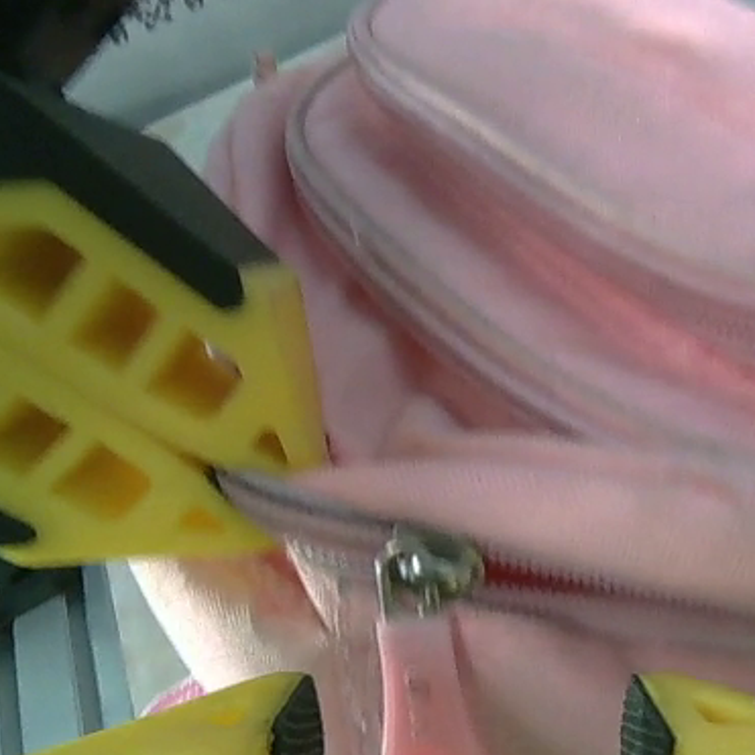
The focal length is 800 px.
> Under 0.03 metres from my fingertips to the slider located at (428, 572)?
yes
